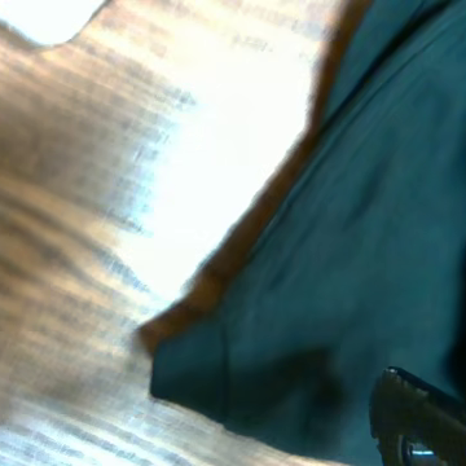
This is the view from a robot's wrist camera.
Measured against the claw, the gathered black fabric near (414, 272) lies right.
From the hand camera's perspective, the gathered black fabric is offset from the gripper centerline by 0.6 cm up.
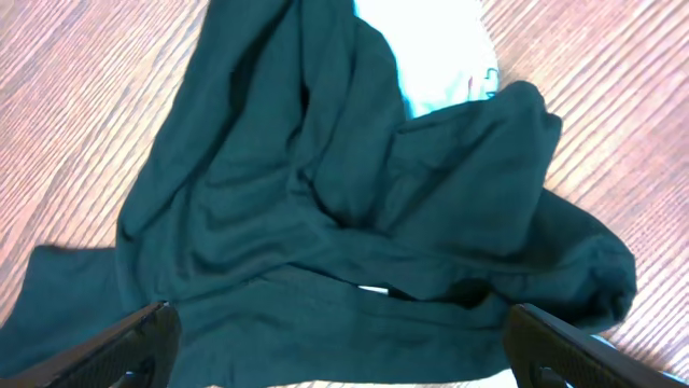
Measured against the claw, the black garment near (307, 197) lies left.
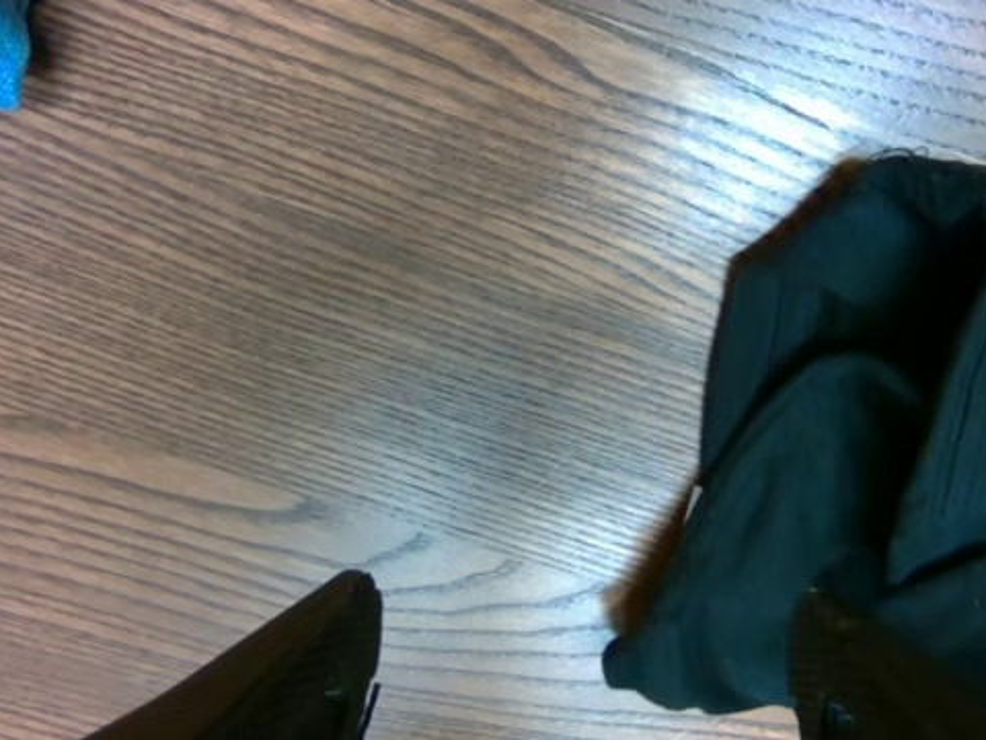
Measured against the claw, the gathered black fabric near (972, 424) lies right.
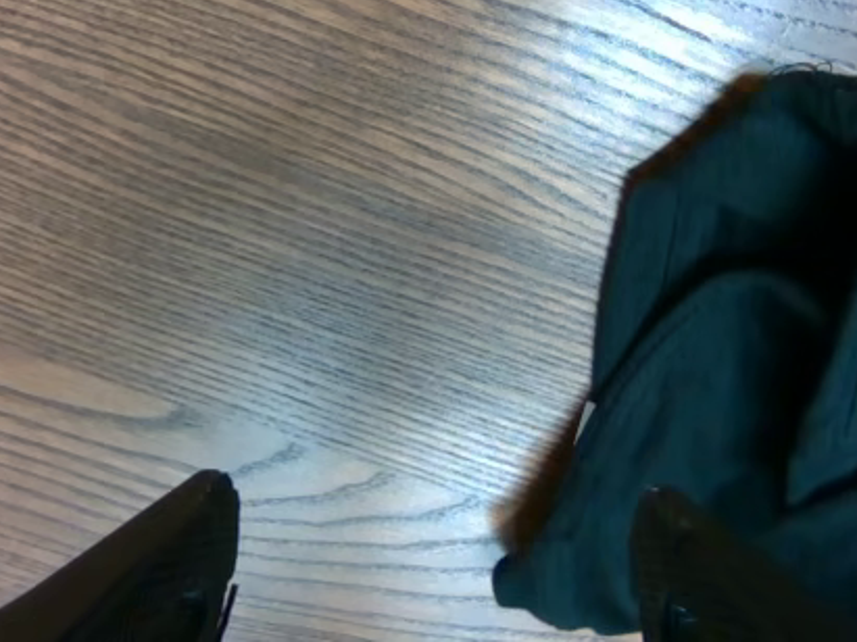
Measured against the claw, the gathered black fabric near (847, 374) lies right.
